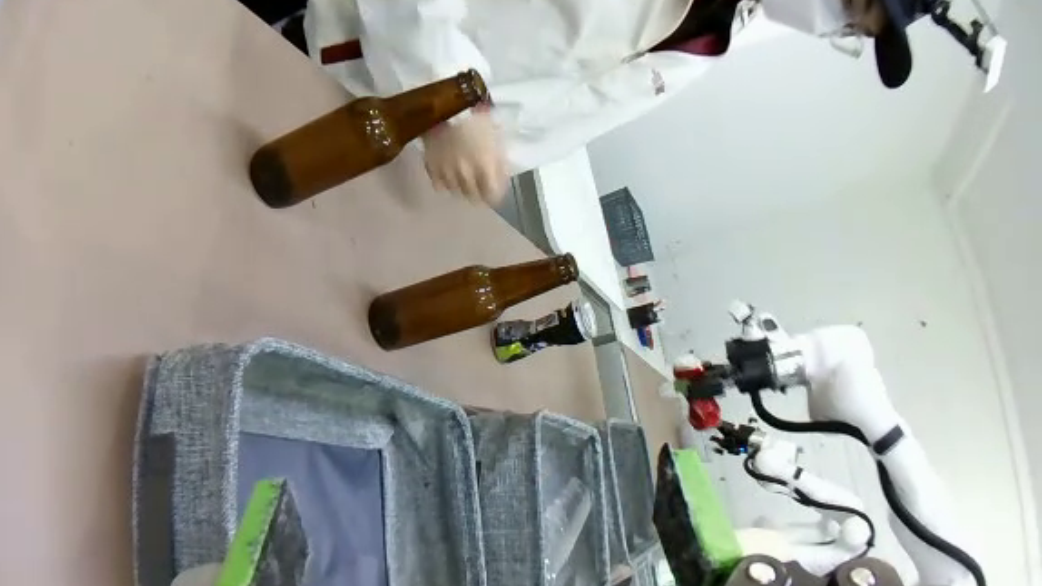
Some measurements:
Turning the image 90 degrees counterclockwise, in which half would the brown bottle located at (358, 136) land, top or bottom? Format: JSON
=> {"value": "bottom"}
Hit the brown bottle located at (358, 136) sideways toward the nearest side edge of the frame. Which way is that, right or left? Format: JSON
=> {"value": "left"}
